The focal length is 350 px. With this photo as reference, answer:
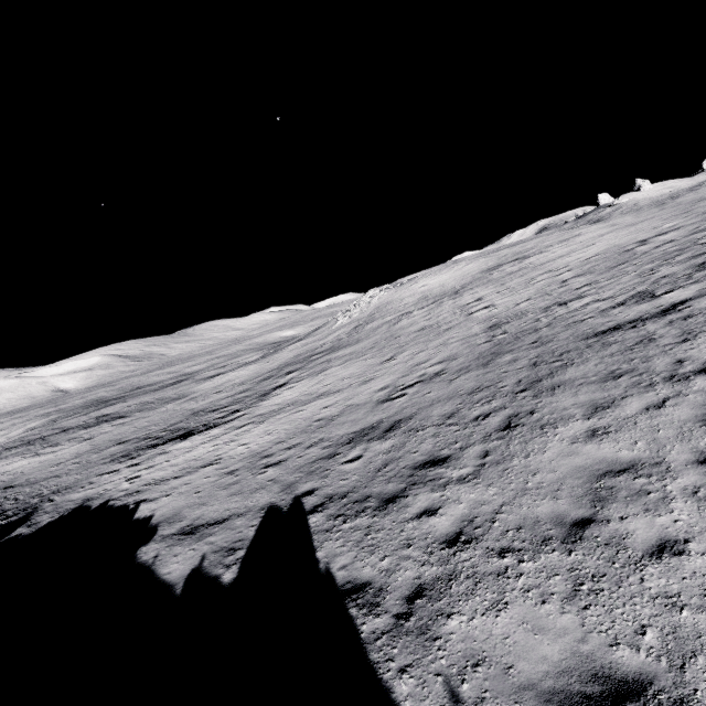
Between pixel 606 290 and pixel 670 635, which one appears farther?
pixel 606 290

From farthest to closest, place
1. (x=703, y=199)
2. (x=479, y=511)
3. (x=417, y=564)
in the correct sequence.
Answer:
1. (x=703, y=199)
2. (x=479, y=511)
3. (x=417, y=564)

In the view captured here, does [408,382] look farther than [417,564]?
Yes

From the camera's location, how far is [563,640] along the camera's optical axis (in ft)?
15.5

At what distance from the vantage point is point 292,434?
16.1m

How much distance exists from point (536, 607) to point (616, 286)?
54.8 feet

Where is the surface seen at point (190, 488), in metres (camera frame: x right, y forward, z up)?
(-6.55, 14.20, -5.44)

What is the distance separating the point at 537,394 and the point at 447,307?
59.7 ft

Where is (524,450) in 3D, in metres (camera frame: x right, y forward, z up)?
(4.24, 8.73, -2.41)

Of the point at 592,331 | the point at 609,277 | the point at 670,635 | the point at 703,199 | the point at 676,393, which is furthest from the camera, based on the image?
the point at 703,199

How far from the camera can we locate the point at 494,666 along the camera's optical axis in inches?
186

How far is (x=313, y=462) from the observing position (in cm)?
1259

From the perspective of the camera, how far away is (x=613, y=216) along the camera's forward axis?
44156 mm

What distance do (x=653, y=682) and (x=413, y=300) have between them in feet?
114

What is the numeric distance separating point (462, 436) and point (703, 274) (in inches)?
493

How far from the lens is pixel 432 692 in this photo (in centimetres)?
467

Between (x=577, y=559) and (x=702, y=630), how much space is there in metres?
1.52

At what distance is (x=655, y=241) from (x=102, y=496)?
33.0 m

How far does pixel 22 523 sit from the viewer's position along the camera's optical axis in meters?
16.0

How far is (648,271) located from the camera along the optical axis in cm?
1677

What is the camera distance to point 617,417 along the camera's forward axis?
8477 millimetres

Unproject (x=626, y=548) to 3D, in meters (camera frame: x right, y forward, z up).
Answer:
(4.28, 5.54, -3.07)
